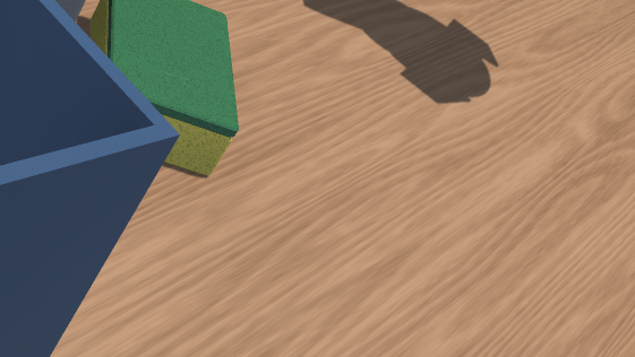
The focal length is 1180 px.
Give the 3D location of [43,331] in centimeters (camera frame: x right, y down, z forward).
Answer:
(-6.8, 3.8, 29.4)

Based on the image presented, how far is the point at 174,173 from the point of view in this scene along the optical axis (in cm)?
54.2

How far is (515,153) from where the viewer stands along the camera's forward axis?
0.73 meters

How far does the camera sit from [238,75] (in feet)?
2.07

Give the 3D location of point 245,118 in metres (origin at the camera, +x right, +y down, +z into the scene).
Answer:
(-0.037, -0.031, 0.605)

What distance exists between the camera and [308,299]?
52.4 centimetres

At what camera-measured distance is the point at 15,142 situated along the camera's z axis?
29.2 centimetres

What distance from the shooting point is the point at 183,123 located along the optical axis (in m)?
0.53

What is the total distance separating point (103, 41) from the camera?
0.55 metres

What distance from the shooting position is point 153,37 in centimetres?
55.5

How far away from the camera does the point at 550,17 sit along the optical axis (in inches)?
36.43
